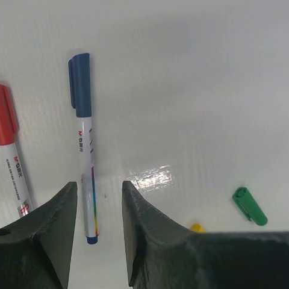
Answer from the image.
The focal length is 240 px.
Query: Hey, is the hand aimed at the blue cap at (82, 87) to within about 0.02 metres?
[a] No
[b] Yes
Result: [a] No
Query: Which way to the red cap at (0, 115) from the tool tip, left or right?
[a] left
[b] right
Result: [a] left
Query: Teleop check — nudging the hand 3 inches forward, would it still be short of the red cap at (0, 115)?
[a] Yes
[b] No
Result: [b] No
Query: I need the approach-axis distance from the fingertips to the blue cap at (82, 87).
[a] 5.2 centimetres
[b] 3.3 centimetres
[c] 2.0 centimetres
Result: [a] 5.2 centimetres
